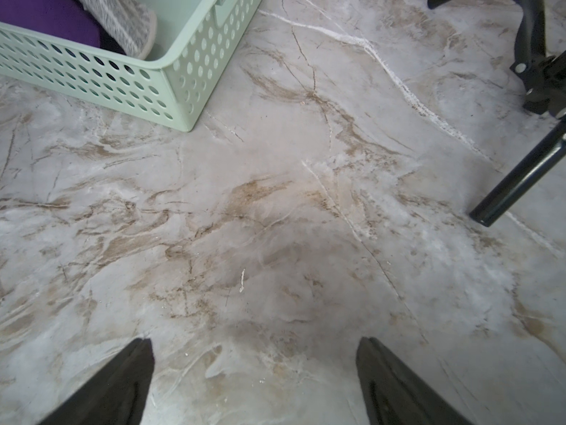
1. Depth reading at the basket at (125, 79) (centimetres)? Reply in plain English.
Looks like 19.3 centimetres.
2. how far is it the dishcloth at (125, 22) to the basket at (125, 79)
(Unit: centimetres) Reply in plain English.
7.5 centimetres
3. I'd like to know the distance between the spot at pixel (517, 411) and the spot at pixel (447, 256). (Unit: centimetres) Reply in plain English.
That's roughly 9.7 centimetres.
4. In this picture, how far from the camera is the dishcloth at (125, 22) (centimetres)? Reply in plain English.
Roughly 22.0 centimetres.
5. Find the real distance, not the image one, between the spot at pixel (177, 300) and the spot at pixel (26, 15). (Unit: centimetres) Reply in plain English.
The distance is about 27.6 centimetres.
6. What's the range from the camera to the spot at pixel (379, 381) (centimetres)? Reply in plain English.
I'd say 8.6 centimetres.
